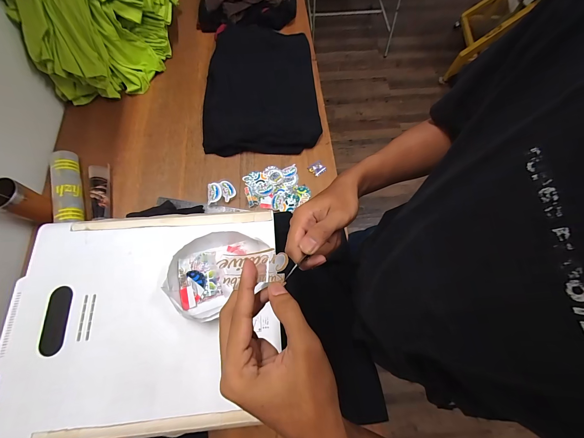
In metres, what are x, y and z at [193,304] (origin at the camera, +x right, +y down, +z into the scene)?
(-0.189, 0.163, 0.485)

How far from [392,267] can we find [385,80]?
7.087 feet

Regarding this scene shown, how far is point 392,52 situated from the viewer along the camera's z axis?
2177mm

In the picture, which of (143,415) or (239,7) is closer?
(143,415)

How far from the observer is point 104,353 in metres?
0.46

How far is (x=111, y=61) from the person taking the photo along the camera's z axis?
32.21 inches

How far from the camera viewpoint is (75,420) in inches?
16.79

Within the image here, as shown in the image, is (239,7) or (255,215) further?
(239,7)

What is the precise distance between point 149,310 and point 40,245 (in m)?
0.27

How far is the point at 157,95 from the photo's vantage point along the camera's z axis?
0.89 m

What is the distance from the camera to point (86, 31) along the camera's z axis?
73.5cm

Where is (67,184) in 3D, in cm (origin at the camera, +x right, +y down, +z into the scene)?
(-63.2, -9.7, 71.2)

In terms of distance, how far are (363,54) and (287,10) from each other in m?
1.37

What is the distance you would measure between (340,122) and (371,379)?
1678 mm

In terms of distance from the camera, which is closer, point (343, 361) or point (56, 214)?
point (343, 361)

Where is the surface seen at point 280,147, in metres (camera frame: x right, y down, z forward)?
(-0.038, -0.230, 0.810)

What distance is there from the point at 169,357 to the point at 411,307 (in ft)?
1.40

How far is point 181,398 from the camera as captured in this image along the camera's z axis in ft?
1.45

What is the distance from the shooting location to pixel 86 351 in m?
0.46

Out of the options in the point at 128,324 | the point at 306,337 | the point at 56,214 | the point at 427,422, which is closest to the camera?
the point at 306,337

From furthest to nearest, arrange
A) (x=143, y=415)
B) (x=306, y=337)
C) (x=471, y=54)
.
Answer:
(x=471, y=54), (x=143, y=415), (x=306, y=337)

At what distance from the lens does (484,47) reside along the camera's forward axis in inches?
71.96

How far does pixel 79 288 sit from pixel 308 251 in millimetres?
510
